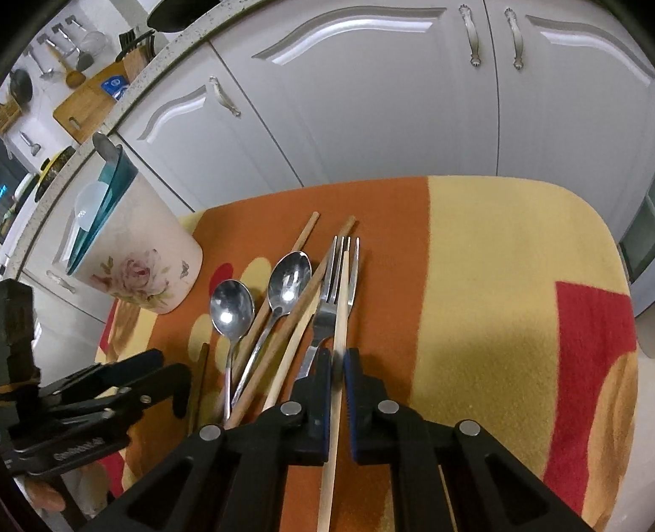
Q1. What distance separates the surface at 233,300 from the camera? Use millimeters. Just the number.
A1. 170

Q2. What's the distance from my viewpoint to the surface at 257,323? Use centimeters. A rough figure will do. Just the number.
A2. 17

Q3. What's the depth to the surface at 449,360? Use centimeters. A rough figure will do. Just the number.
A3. 12

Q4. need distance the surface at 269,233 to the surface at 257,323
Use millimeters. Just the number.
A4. 87

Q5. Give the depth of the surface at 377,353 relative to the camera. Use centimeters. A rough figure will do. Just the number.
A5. 14

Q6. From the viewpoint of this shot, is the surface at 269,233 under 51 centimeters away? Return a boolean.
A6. True

